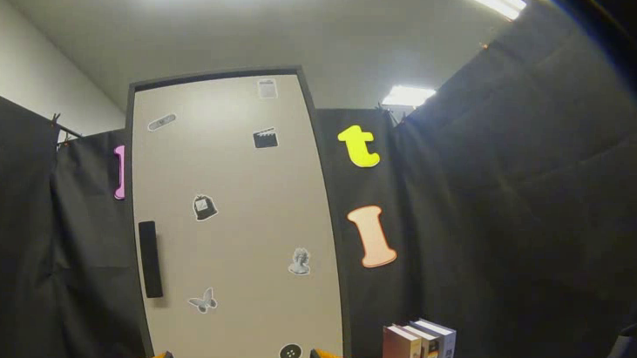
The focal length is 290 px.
Operator: Distance of the dark handle at (150,259) from camera < 20 cm? (Y/N)
Robot: N
Operator: The spot at (452,135) vs the spot at (303,141): is the first one nearer the camera? (Y/N)
Robot: N
Operator: Checking: how far is the spot at (29,144) from my camera right now?
Robot: 92.4 cm
Operator: Tell me if the spot at (228,201) is nearer to the camera than 110 cm. (Y/N)
Robot: Y
Operator: Give me the direct distance from the dark handle at (150,259) to the spot at (29,144).
Robot: 140.1 cm
